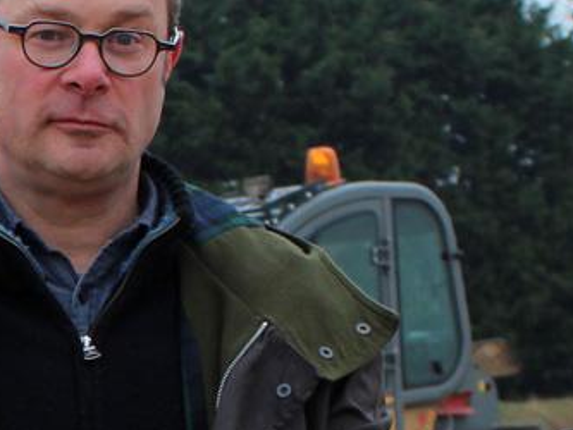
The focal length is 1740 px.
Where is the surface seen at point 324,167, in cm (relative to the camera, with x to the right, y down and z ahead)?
(21, -27, 1003)

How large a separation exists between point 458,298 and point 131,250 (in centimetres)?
743

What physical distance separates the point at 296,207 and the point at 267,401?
7.21 m

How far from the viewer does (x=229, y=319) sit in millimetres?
1990

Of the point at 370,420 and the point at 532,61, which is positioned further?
the point at 532,61

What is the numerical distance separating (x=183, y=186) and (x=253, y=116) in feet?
71.5

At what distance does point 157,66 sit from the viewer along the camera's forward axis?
1992 millimetres

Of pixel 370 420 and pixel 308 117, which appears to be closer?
pixel 370 420

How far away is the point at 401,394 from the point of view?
29.6ft

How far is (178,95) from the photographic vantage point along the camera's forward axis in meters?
23.9

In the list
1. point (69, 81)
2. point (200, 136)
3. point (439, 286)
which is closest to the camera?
point (69, 81)

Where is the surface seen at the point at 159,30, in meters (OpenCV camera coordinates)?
(-0.15, -0.21, 2.00)

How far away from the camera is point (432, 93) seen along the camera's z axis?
2657cm

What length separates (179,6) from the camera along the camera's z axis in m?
2.14

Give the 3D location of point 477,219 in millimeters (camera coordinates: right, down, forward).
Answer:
(2648, 66, 24783)

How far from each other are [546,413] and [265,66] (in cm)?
593

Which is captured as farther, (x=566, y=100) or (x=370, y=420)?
(x=566, y=100)

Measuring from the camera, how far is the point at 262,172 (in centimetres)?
2320

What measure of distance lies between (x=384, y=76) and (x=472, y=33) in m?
2.55

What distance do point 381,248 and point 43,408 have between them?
23.6 ft

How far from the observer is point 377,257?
905cm

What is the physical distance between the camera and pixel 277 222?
881cm

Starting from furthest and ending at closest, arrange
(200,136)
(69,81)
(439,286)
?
(200,136)
(439,286)
(69,81)
